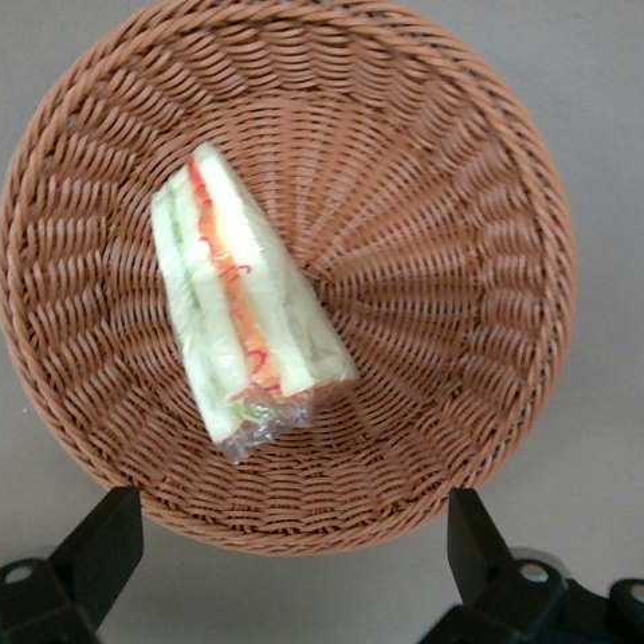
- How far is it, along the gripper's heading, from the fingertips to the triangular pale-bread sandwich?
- about 5.3 centimeters
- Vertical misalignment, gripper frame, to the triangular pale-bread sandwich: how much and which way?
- up: 4.8 centimeters
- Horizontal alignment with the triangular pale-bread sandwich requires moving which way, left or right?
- left
